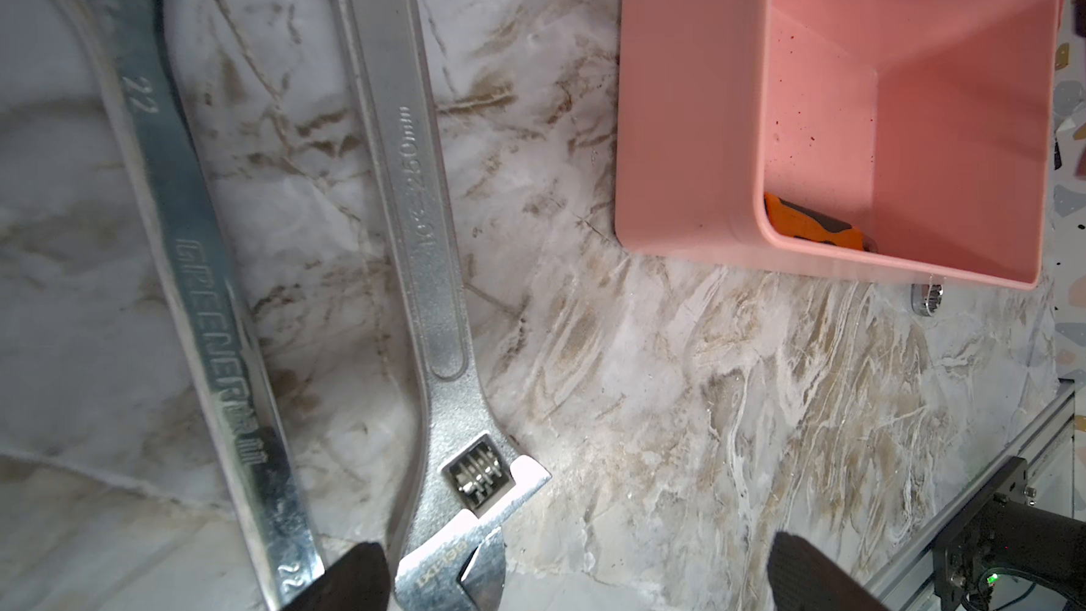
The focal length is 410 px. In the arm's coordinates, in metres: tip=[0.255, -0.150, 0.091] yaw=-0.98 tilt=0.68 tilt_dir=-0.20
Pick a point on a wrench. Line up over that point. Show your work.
Wrench: at (474, 478)
Where the gripper would land: (491, 468)
Gap right in the picture ≈ -0.006 m
Gap up in the picture ≈ -0.003 m
Picture right, in the arm's axes = (cos(yaw), sin(yaw)) = (cos(-0.98), sin(-0.98)) = (0.557, -0.830)
Picture up, in the arm's axes = (-sin(yaw), cos(yaw)) = (0.830, 0.557)
Move = gap right · picture right + gap up · picture up = -0.006 · (0.557, -0.830) + (-0.003) · (0.830, 0.557) = (-0.006, 0.003) m
New position = tip + move = (0.255, -0.150) + (-0.006, 0.003) = (0.249, -0.147) m
Distance to move = √((-0.006)² + 0.003²) = 0.007 m
Lined up before moving (within 0.02 m)? 0.007 < 0.02, so yes
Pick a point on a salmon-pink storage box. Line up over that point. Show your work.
Salmon-pink storage box: at (837, 76)
Where the gripper would land: (491, 468)
Gap right in the picture ≈ 0.224 m
Gap up in the picture ≈ 0.193 m
Picture right, in the arm's axes = (cos(yaw), sin(yaw)) = (cos(-0.98), sin(-0.98)) = (0.557, -0.830)
Picture up, in the arm's axes = (-sin(yaw), cos(yaw)) = (0.830, 0.557)
Move = gap right · picture right + gap up · picture up = 0.224 · (0.557, -0.830) + 0.193 · (0.830, 0.557) = (0.285, -0.078) m
New position = tip + move = (0.255, -0.150) + (0.285, -0.078) = (0.540, -0.228) m
Distance to move = √(0.285² + (-0.078)²) = 0.295 m
Lined up before moving (within 0.02 m)? 0.295 ≥ 0.02, so no
